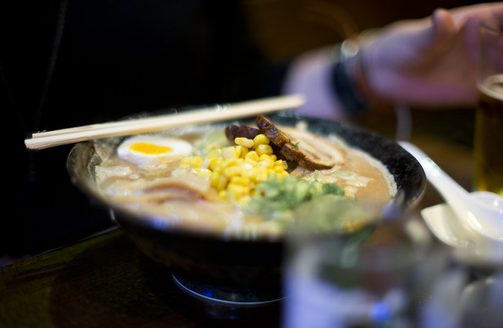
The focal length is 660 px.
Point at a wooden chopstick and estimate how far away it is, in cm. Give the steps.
Location: (163, 122)
Endpoints: (24, 143), (302, 99)
Size in pixels = sqrt((302 - 24)^2 + (143 - 99)^2) = 281 px
Actual size ≈ 18.0 cm
Depth = focal length * actual size / size in pixels = 660 * 18.0 / 281 = 42.3 cm
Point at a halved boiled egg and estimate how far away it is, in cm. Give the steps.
Location: (153, 149)
Endpoints: (117, 150), (191, 148)
Size in pixels = sqrt((191 - 117)^2 + (150 - 148)^2) = 74 px
Actual size ≈ 4.7 cm
Depth = focal length * actual size / size in pixels = 660 * 4.7 / 74 = 41.9 cm
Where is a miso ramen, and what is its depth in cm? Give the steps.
Location: (239, 176)
Endpoints: (97, 179), (392, 176)
Size in pixels = sqrt((392 - 97)^2 + (179 - 176)^2) = 295 px
Actual size ≈ 16.9 cm
Depth = focal length * actual size / size in pixels = 660 * 16.9 / 295 = 37.8 cm
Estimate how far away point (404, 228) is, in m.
0.296
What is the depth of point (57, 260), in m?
0.377
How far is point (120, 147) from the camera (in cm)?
41.9
